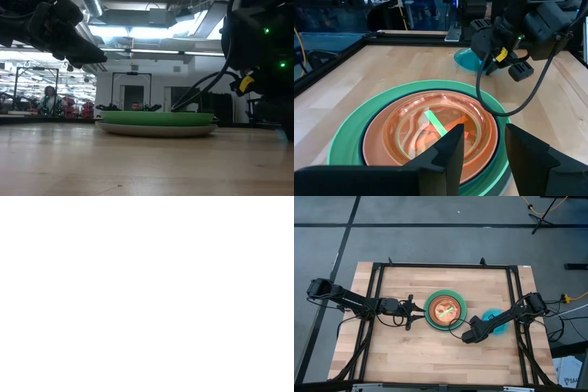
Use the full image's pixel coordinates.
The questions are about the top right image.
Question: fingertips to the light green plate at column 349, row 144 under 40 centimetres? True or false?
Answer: True

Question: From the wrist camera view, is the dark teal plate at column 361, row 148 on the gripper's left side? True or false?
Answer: True

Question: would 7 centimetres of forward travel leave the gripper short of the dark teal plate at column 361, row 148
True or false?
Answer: True

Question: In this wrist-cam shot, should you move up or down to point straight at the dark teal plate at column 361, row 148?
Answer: Down

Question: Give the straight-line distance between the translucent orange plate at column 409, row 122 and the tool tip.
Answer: About 20.0 centimetres

